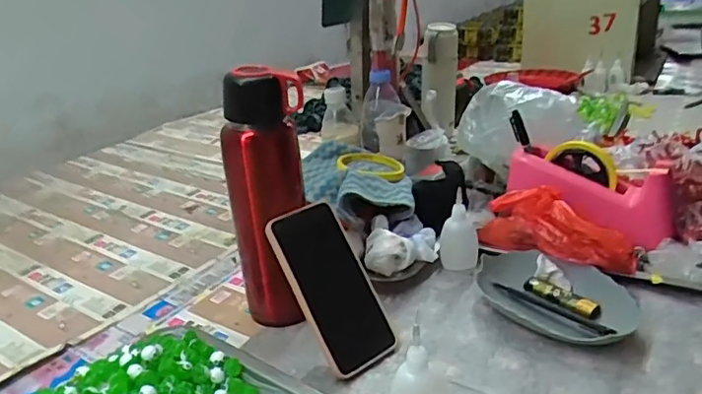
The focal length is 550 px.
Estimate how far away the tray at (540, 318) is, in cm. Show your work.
Opposite edges: (475, 275), (640, 321)
Physical size across the view ≈ 18.0 cm
Apparent size = √((640 − 475)² + (321 − 275)²) = 171 px
Distance from the camera = focal length × physical size ÷ apparent size = 550 × 18.0 ÷ 171 = 57.9 cm
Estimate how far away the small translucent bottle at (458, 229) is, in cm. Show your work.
Opposite edges: (459, 188), (458, 271)
Physical size across the view ≈ 10.1 cm
Apparent size = √((459 − 458)² + (271 − 188)²) = 83 px
Distance from the camera = focal length × physical size ÷ apparent size = 550 × 10.1 ÷ 83 = 66.9 cm
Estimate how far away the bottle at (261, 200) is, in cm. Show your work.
Opposite edges: (260, 65), (268, 325)
Physical size across the view ≈ 26.8 cm
Apparent size = √((268 − 260)² + (325 − 65)²) = 260 px
Distance from the camera = focal length × physical size ÷ apparent size = 550 × 26.8 ÷ 260 = 56.7 cm
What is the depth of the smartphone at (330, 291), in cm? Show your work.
Opposite edges: (293, 210), (371, 366)
Physical size across the view ≈ 17.0 cm
Apparent size = √((371 − 293)² + (366 − 210)²) = 174 px
Distance from the camera = focal length × physical size ÷ apparent size = 550 × 17.0 ÷ 174 = 53.7 cm
